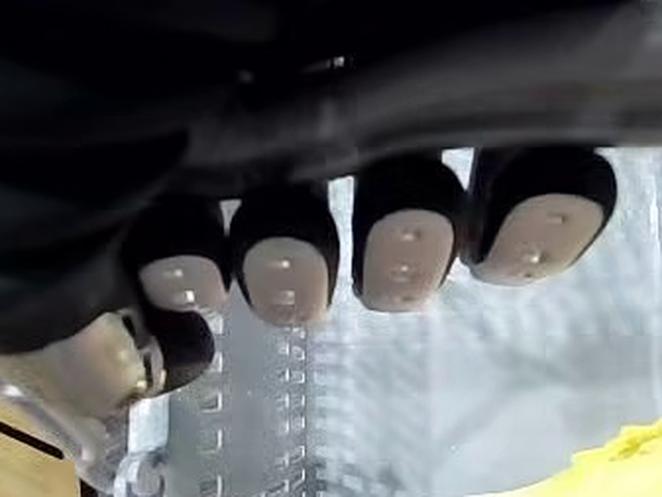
Who's closer to the camera, pixel <527, 110> or pixel <419, 464>?
(a) pixel <419, 464>
(b) pixel <527, 110>

(b)

Give me the depth of pixel <370, 118>.
(a) 30.7 cm
(b) 7.9 cm
(c) 19.5 cm
(d) 12.4 cm

(b)

How far apart, point to point, are pixel <515, 427> and pixel <527, 110>?
(a) 32.2 cm
(b) 56.7 cm

(a)

Pick the nearer of pixel <256, 142> and pixel <515, 427>.
(a) pixel <256, 142>
(b) pixel <515, 427>

(a)

What's the as-the-crow-flies distance from pixel <370, 118> to pixel <42, 405>?
(a) 4.2 cm
(b) 7.0 cm

(b)

Distance of pixel <42, 405> from the lens?
(a) 9.4 cm
(b) 2.7 cm
(c) 5.0 cm

(a)

What's the camera depth reading for pixel <319, 195>?
(a) 9.2 cm
(b) 13.0 cm

(a)

I'm wondering how far pixel <256, 142> is from pixel <419, 464>.
(a) 13.1 cm
(b) 31.5 cm
(c) 20.3 cm
(d) 8.4 cm

(b)

